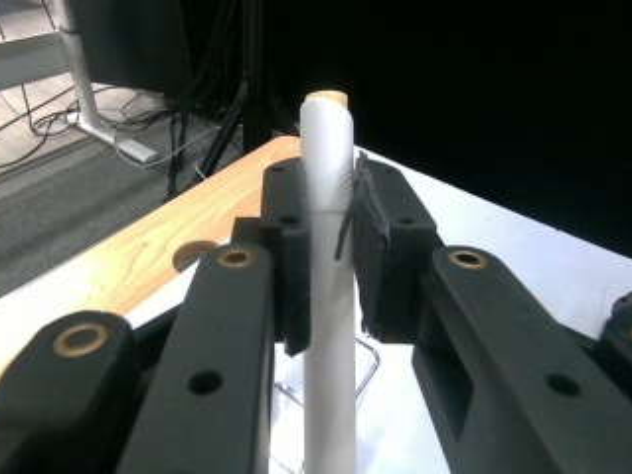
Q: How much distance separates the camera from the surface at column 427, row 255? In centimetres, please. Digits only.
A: 8.7
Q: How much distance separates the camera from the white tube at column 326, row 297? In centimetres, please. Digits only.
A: 10.1
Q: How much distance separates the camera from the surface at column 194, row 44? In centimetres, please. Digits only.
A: 146.2
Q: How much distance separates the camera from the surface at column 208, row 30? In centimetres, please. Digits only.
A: 143.5
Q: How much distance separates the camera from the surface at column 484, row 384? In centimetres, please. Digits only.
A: 6.0
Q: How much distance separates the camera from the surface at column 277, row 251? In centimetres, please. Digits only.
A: 8.6
